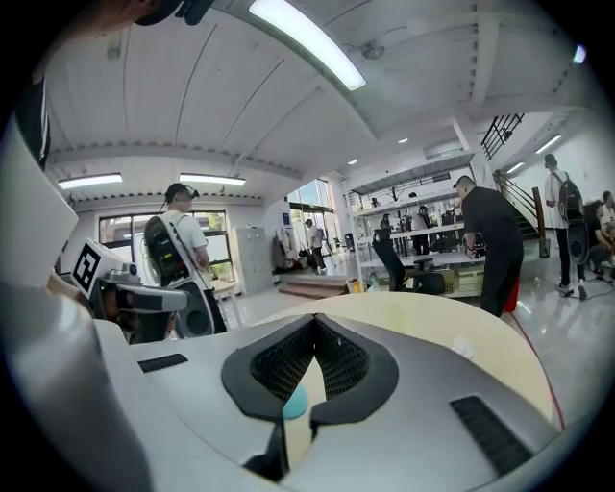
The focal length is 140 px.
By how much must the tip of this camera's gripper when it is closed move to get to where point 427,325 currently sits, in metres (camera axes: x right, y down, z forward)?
(0.402, 0.228, 0.285)

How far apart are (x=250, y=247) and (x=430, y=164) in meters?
4.075

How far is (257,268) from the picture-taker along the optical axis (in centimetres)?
381.7

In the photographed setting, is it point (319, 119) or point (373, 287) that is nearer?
point (319, 119)

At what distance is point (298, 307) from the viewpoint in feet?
2.571

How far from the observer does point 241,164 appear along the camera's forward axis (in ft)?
7.455

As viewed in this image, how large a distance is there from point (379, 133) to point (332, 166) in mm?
1110

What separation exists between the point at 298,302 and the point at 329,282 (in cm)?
80.9

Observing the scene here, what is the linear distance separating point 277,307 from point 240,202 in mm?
3158

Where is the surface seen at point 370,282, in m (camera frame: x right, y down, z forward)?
(0.942, 0.621, 2.286)

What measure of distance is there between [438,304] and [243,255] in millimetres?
3858

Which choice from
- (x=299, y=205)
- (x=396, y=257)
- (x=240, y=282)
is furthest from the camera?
(x=299, y=205)

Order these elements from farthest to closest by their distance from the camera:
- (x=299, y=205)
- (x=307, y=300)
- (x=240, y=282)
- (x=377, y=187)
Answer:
(x=299, y=205) → (x=240, y=282) → (x=307, y=300) → (x=377, y=187)

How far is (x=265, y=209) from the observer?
15.407ft

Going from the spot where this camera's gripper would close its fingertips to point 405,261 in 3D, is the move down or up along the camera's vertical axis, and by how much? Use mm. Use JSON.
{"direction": "down", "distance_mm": 179}

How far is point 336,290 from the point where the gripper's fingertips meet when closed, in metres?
2.884

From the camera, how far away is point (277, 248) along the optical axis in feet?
15.660

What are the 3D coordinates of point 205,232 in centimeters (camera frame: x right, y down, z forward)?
(-301.3, -35.0, 349.1)

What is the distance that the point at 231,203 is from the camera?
3778 millimetres

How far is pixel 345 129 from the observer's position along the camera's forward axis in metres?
2.018

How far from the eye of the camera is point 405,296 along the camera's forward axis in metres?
0.662

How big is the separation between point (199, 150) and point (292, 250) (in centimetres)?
386.3

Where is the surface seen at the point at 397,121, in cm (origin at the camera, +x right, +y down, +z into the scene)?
(139.3, -205.2, 178.6)

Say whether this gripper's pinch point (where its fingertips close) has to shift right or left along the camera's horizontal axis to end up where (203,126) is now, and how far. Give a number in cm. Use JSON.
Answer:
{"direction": "left", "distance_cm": 144.7}

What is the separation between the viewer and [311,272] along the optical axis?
428.5cm

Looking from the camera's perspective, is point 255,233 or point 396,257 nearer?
point 396,257
